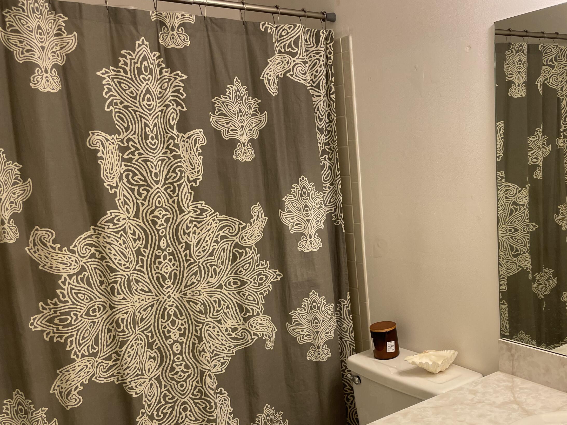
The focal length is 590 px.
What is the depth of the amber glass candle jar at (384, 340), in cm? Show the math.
Opposite edges: (381, 321), (387, 359)
Physical size: about 13.4 cm
Size in the image = sqrt((387 - 381)^2 + (359 - 321)^2) = 38 px
Distance = focal length * physical size / size in the image = 590 * 13.4 / 38 = 208.1 cm
